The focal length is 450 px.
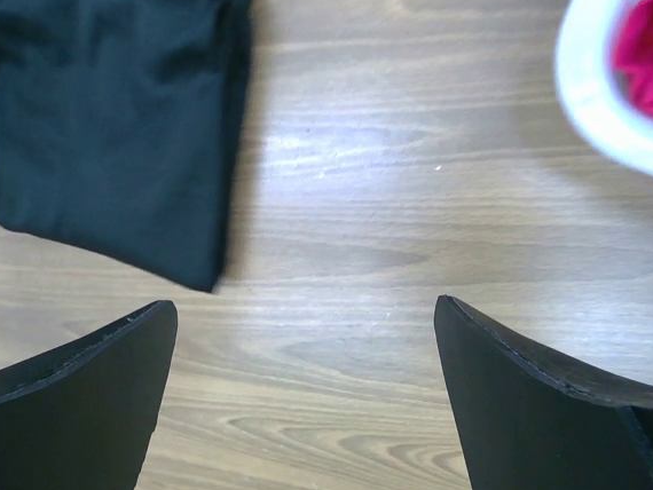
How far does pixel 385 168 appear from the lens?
27.2 cm

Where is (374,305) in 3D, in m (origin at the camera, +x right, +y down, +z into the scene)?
(0.030, 0.038, 0.289)

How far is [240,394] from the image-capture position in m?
0.337

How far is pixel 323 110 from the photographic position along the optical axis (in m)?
0.279

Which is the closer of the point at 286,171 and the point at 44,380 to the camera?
the point at 44,380

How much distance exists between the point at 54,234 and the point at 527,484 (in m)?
0.366

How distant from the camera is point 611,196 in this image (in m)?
0.235

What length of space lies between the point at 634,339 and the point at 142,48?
34.0cm

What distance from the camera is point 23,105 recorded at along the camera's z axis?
0.340 meters

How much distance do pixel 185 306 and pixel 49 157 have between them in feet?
0.498

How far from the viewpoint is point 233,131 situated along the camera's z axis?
296 mm

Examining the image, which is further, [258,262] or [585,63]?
[258,262]

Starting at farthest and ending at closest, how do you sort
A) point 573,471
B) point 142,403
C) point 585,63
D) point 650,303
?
point 650,303 > point 585,63 > point 142,403 > point 573,471

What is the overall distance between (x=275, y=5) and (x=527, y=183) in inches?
7.22

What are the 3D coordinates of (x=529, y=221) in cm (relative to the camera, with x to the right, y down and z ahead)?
(11.2, -1.3, 25.0)

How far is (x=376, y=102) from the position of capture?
0.876 ft

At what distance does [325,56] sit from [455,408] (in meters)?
0.218

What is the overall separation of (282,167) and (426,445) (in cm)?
20.4

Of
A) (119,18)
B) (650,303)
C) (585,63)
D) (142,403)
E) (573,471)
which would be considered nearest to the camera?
(573,471)

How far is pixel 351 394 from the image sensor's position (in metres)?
0.306

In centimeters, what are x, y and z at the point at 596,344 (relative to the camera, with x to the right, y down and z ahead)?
(14.9, 5.5, 24.9)

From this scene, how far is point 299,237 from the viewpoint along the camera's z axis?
299mm

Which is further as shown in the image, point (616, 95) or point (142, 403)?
point (616, 95)
